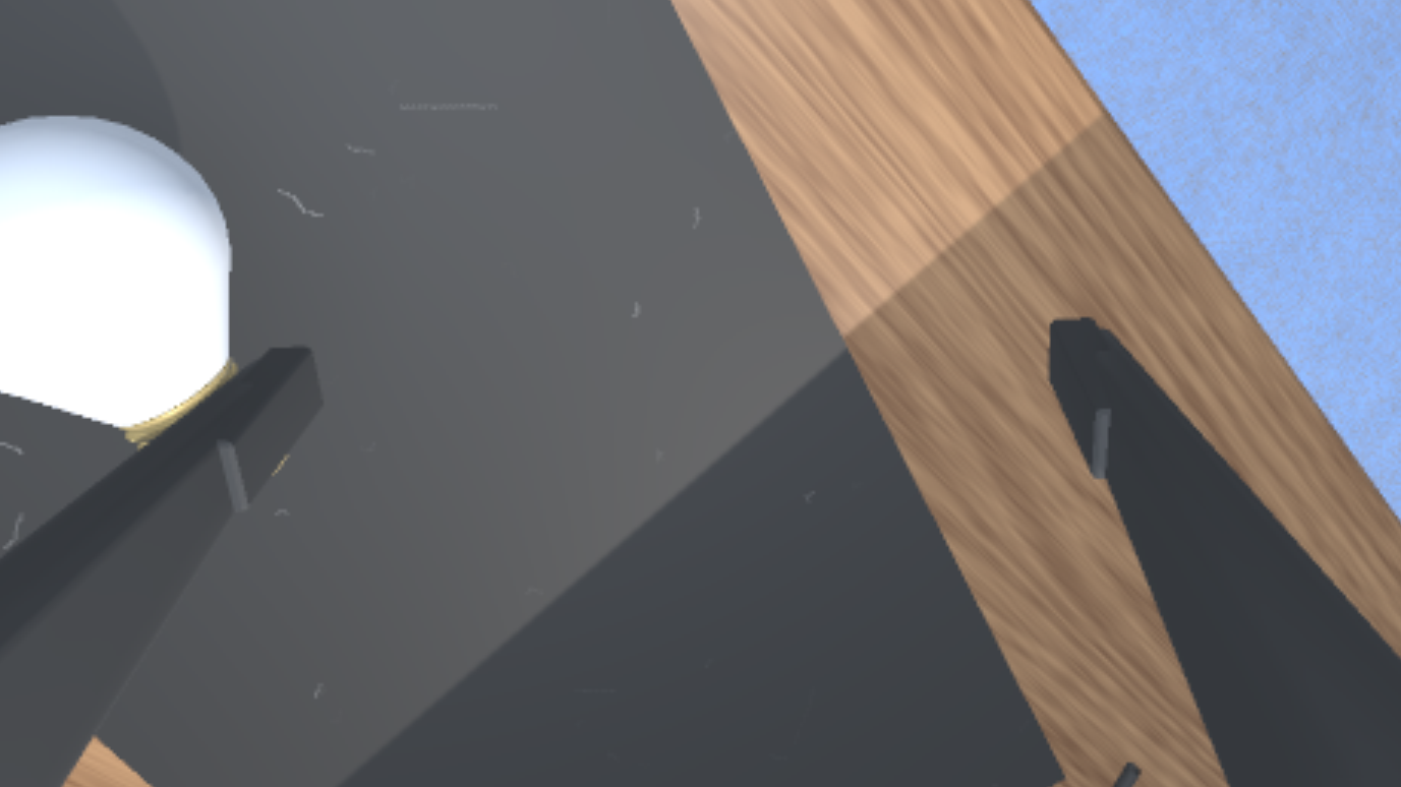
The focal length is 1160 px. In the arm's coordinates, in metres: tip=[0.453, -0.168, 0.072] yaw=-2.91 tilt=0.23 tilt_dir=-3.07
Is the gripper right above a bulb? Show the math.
Bulb: pixel (71, 269)
Spot straight below the gripper: (599, 89)
Gap right in the image ≈ -0.100 m
Gap up in the image ≈ -0.009 m
Image right, in the arm's axes = (cos(yaw), sin(yaw)) = (cos(-2.91), sin(-2.91)) = (-0.973, -0.230)
Image up, in the arm's axes = (-sin(yaw), cos(yaw)) = (0.230, -0.973)
Move = gap right × image right + gap up × image up = -0.100 × (-0.973, -0.230) + (-0.009) × (0.230, -0.973) = (0.095, 0.032) m
New position = tip + move = (0.453, -0.168) + (0.095, 0.032) = (0.548, -0.136) m
Length of the move = √(0.095² + 0.032²) = 0.100 m
Lined up (within 0.02 m)? 0.100 ≥ 0.02, so no
